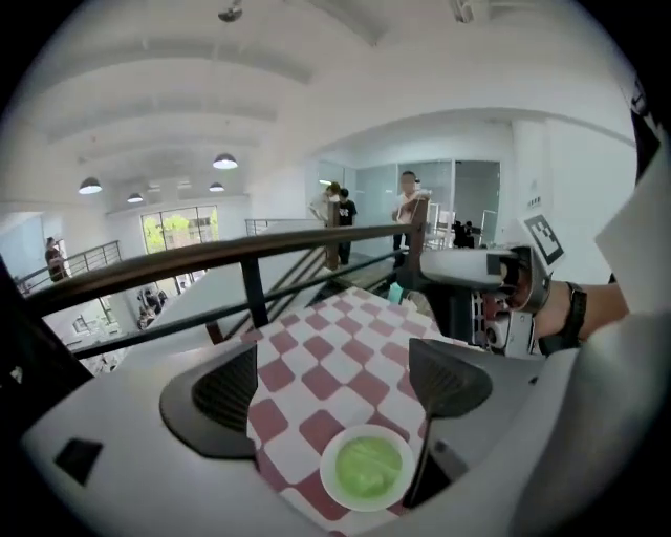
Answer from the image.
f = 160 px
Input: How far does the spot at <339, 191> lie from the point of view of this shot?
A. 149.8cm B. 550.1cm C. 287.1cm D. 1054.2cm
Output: C. 287.1cm
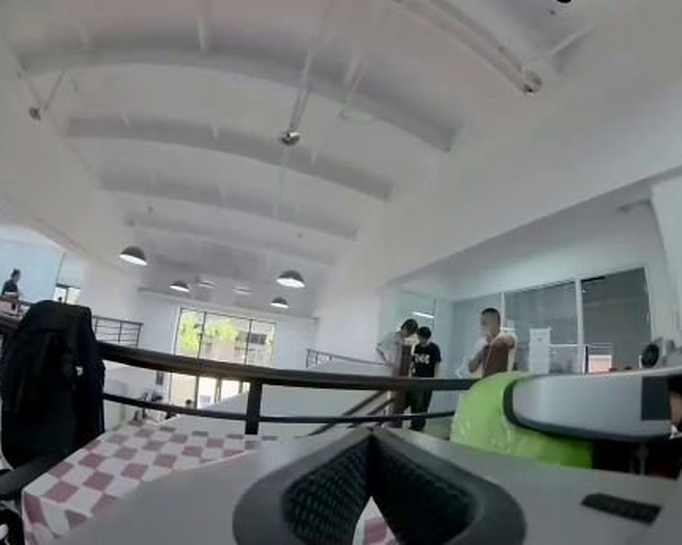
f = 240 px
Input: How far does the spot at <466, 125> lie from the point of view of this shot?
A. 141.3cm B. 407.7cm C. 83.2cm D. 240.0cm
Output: D. 240.0cm
